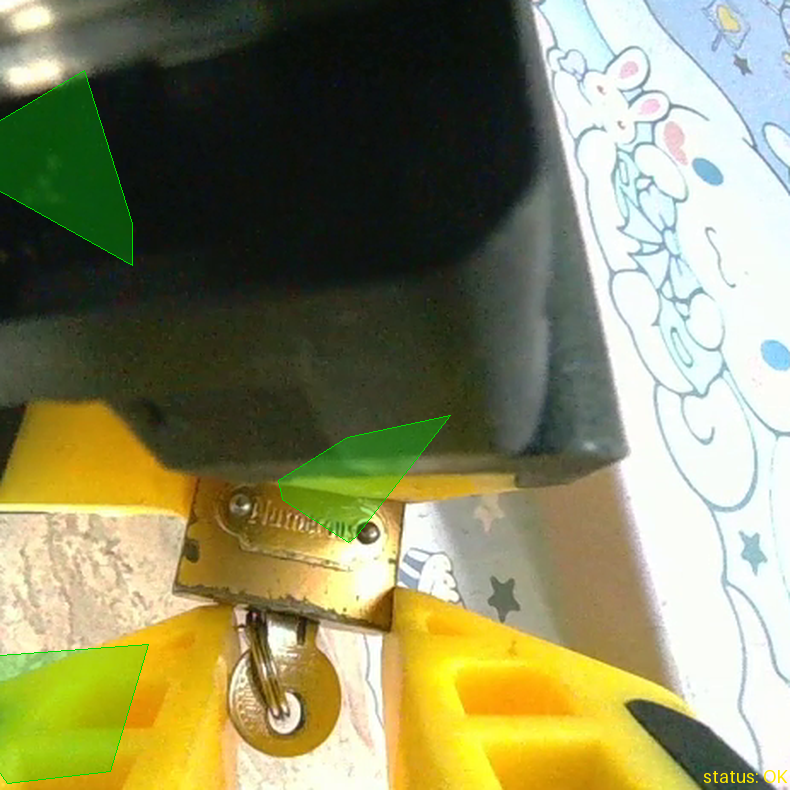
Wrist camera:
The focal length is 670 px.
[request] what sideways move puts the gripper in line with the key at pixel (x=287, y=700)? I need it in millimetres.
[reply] 3 mm to the left
